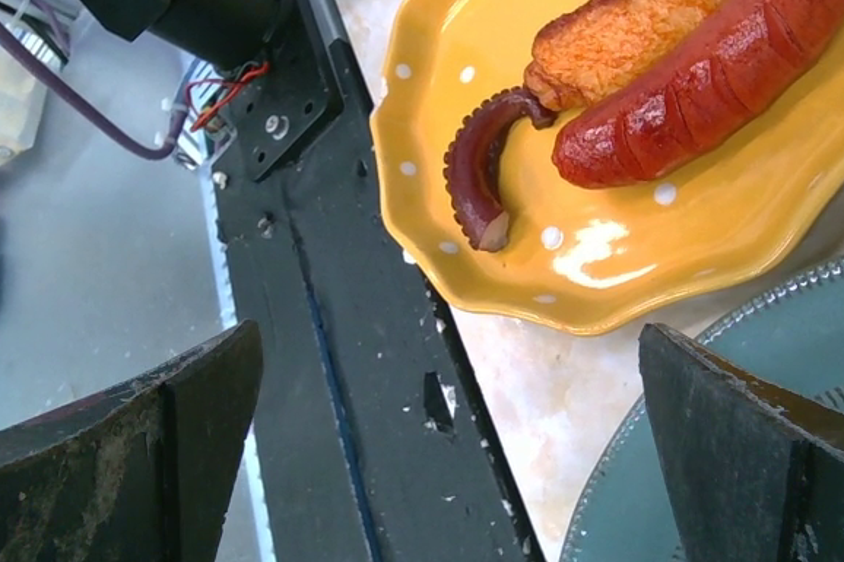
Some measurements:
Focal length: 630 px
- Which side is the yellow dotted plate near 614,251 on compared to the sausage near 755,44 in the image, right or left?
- Left.
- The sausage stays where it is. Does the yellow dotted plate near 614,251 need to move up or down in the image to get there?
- Up.
